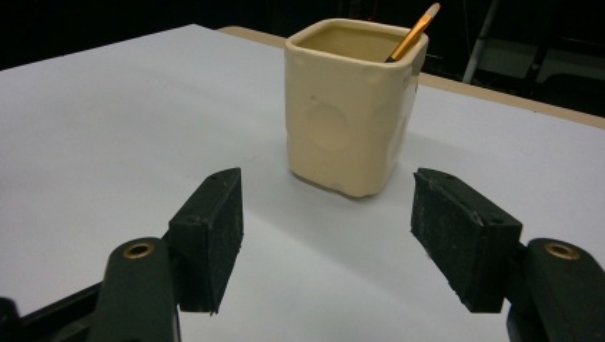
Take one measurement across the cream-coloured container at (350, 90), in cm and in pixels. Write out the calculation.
Actual span ≈ 12.8 cm
Edges: (322, 184), (361, 22)
Apparent span = sqrt((361 - 322)^2 + (184 - 22)^2) = 167 px
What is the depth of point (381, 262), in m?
0.20
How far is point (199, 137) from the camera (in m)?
0.31
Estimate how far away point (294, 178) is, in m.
0.26
